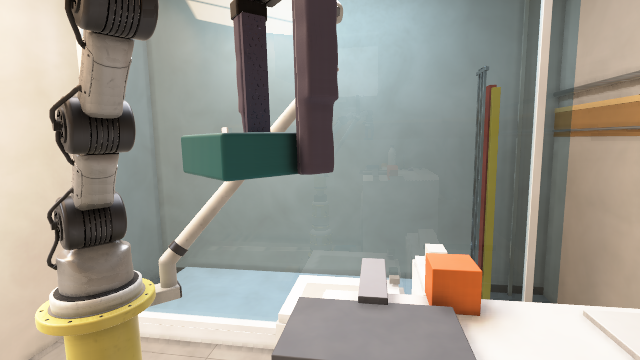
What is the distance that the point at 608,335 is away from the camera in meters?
0.49

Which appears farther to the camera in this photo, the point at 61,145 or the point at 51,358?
the point at 51,358

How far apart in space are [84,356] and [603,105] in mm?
2342

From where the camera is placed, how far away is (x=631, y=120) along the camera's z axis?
1542mm

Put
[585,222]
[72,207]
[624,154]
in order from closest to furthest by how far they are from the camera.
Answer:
[72,207] → [624,154] → [585,222]

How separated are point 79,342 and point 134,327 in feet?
0.27

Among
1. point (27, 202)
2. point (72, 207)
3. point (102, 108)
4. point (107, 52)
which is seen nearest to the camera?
point (107, 52)

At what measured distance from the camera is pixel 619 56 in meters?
1.64

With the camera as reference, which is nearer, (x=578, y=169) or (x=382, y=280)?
(x=382, y=280)

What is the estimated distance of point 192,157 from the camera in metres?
0.17

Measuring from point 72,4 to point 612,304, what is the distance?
2.36m

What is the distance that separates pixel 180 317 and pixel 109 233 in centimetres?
159.4

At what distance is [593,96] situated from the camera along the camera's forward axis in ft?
6.03

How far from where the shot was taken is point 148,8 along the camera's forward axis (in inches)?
14.29

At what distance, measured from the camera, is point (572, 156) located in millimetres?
2012

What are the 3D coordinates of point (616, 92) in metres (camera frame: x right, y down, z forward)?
(1.520, -0.449, 1.664)

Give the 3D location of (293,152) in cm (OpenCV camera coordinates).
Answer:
(-1.4, -1.4, 16.7)

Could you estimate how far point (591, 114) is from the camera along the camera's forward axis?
5.997 feet

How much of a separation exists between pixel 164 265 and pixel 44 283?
5.761ft

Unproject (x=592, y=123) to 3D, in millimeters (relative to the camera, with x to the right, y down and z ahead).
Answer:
(1528, -317, 1819)

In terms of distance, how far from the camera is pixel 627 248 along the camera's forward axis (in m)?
1.57

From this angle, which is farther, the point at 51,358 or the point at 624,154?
the point at 51,358

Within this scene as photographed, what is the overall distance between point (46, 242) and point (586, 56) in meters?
3.29
